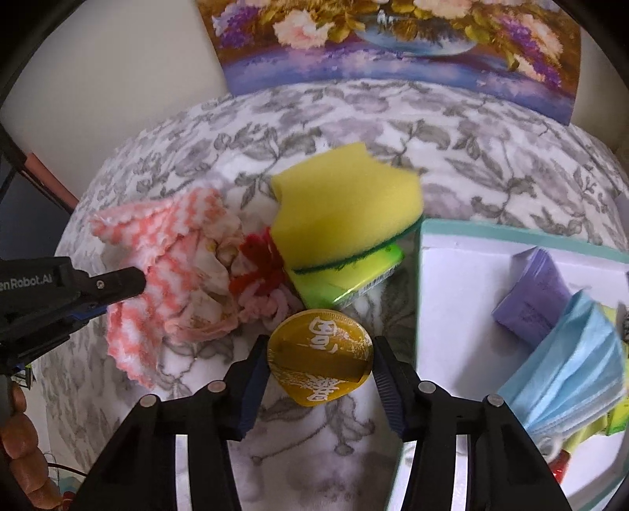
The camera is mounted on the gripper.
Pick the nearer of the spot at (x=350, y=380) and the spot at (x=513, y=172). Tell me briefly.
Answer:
It looks like the spot at (x=350, y=380) is nearer.
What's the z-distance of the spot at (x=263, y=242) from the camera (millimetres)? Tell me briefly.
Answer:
Somewhere near 139 mm.
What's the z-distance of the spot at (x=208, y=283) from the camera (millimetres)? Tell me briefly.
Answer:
That's 142 mm.
